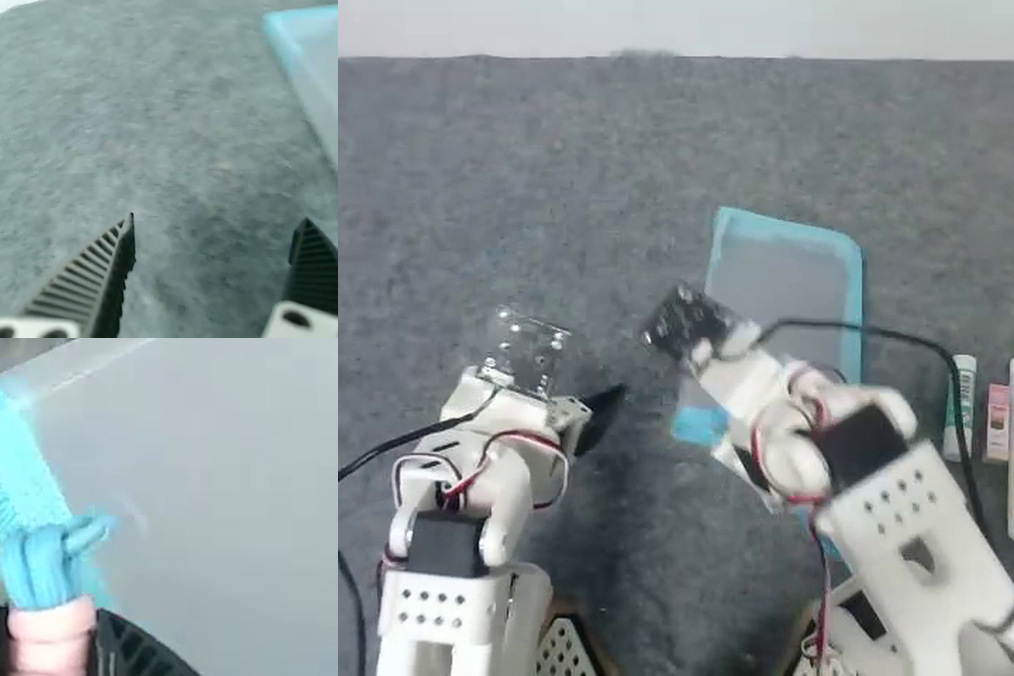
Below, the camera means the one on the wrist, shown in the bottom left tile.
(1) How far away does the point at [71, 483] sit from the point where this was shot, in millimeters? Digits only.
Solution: 212
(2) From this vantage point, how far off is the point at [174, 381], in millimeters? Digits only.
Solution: 220
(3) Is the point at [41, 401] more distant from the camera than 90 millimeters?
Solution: Yep.
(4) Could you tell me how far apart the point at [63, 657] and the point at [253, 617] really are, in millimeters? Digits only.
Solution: 113
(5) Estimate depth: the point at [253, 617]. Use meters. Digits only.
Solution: 0.225
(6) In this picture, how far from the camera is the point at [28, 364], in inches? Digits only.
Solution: 8.2
